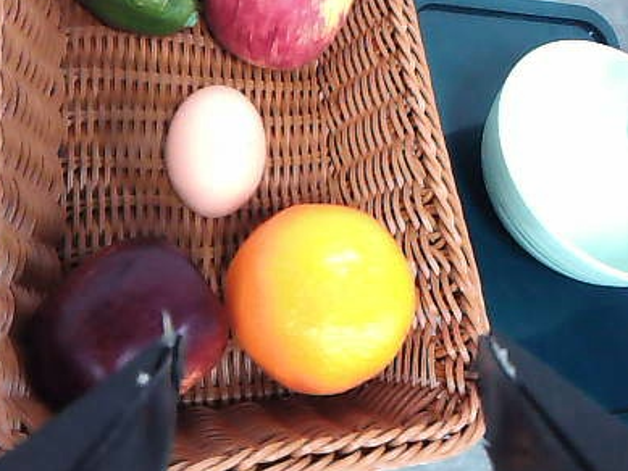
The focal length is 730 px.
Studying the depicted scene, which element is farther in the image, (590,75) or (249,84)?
(590,75)

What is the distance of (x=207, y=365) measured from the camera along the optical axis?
0.897ft

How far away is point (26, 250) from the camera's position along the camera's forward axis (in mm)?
280

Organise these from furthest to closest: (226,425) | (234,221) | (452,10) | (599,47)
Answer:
1. (452,10)
2. (599,47)
3. (234,221)
4. (226,425)

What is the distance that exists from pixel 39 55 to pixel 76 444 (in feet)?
0.867

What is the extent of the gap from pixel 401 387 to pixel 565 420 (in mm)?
229

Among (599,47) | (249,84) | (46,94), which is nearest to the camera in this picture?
(46,94)

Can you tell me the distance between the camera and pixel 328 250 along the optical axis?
0.943ft

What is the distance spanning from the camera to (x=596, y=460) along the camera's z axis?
3.41 inches

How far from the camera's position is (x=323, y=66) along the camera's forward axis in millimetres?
390

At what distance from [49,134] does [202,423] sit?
0.451 ft

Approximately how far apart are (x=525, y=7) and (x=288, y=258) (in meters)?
0.285

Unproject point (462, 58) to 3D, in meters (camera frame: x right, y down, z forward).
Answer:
(0.091, -0.109, 0.442)

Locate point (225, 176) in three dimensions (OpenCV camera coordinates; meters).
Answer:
(-0.038, -0.025, 0.311)

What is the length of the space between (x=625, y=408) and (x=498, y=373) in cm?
31.7

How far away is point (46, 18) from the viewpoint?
33.3 centimetres

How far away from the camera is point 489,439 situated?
0.402 ft

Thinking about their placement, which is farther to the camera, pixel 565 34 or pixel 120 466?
pixel 565 34

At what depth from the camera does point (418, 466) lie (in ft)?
1.137

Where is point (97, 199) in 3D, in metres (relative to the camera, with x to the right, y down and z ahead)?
(-0.095, -0.016, 0.327)

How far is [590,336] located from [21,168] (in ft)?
0.981

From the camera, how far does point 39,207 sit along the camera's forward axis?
0.972ft

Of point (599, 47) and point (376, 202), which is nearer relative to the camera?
point (376, 202)
